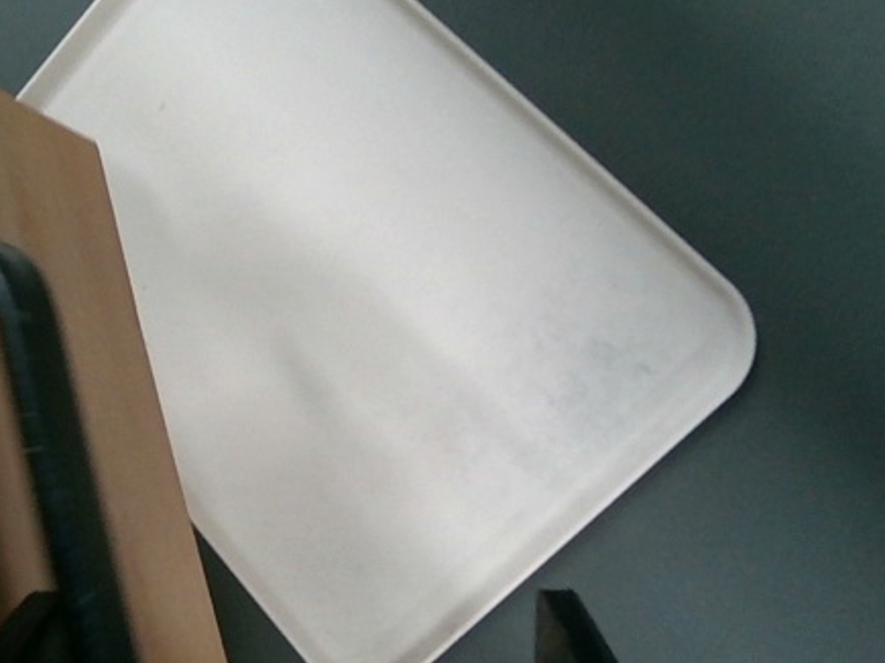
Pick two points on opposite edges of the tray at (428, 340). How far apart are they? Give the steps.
Actual span ≈ 38.3 cm
Edges: (73, 29), (575, 531)
Span in the image = √((575 - 73)² + (531 - 29)²) = 710 px
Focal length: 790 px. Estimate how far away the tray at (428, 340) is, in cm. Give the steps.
Depth = focal length × actual span / span in the image = 790 × 38.3 / 710 = 42.6 cm
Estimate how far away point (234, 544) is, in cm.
41.4
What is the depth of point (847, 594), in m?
0.34
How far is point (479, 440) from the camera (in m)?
0.38
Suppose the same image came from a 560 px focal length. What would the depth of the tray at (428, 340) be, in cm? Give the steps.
Depth = focal length × actual span / span in the image = 560 × 38.3 / 710 = 30.2 cm
